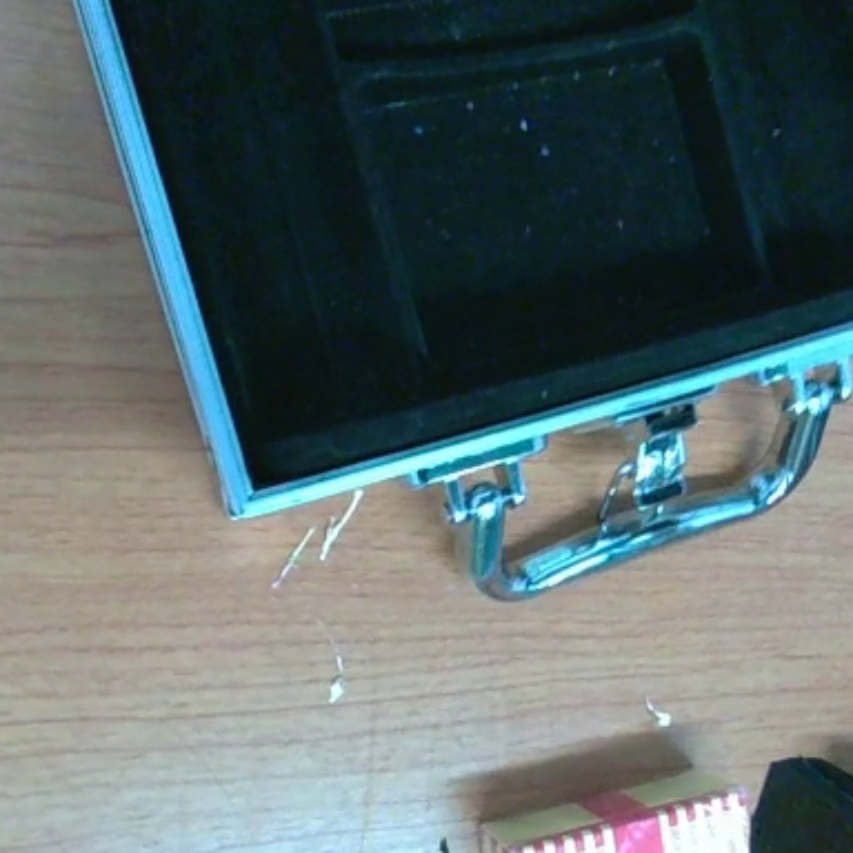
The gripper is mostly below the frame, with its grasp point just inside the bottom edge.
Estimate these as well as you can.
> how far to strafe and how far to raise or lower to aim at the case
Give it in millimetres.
right 27, up 47
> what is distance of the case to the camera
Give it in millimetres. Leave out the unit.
217
